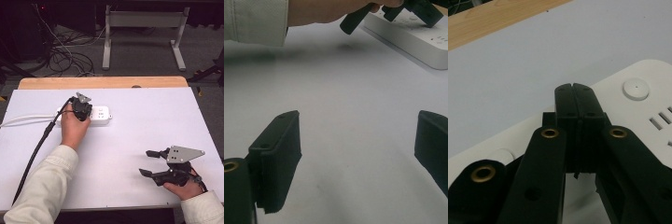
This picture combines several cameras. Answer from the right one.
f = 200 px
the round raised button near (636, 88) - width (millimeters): 15
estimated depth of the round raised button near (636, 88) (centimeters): 12
